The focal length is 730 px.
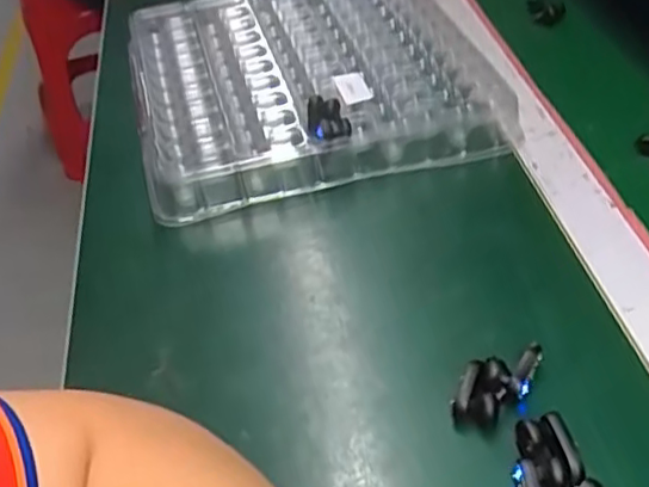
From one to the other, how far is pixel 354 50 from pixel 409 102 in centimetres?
23.5

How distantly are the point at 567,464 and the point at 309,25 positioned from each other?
0.85 metres

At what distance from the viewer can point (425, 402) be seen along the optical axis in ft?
1.19

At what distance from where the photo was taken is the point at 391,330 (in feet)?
1.31

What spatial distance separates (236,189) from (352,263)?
0.10m

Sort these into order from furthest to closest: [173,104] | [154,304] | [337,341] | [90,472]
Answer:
[173,104], [154,304], [337,341], [90,472]

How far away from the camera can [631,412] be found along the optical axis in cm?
35.1

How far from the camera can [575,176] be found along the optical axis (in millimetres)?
483

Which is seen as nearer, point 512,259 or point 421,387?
point 421,387

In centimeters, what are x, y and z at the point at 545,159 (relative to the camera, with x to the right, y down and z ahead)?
(15.2, -5.8, 49.8)

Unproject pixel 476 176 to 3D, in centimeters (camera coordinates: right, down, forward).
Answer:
(10.4, -4.6, 49.7)

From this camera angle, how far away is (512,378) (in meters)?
0.35

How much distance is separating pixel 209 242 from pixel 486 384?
0.21 metres

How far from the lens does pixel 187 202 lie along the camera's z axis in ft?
1.54

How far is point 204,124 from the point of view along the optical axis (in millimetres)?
928

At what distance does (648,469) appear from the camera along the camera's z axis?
1.086 feet

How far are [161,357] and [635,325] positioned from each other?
25.4 cm

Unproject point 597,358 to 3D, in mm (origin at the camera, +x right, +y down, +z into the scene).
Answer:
(141, 60, 374)

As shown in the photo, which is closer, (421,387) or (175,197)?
(421,387)

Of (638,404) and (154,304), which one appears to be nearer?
(638,404)

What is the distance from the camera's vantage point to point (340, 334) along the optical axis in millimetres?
403

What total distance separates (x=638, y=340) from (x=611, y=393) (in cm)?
3.6

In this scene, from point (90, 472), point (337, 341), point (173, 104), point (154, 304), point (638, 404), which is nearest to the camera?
point (90, 472)
